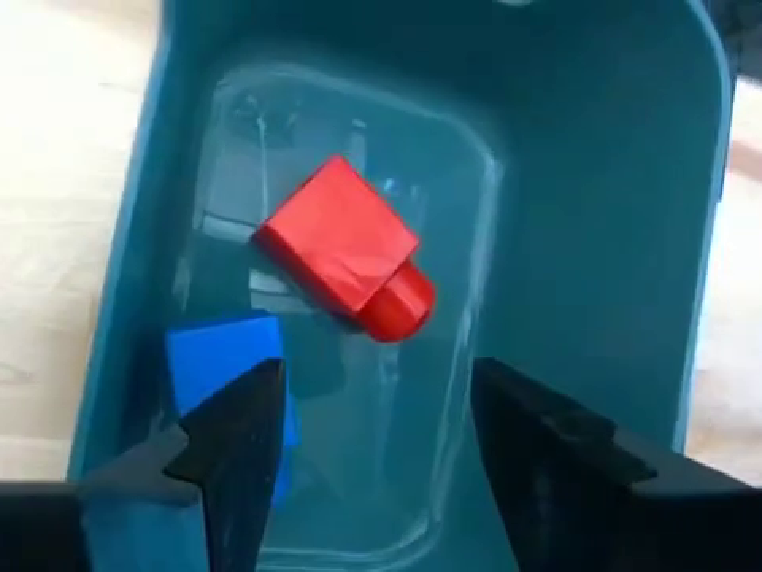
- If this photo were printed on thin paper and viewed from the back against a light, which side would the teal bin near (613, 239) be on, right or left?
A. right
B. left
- B
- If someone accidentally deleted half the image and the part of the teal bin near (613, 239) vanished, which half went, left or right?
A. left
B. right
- B
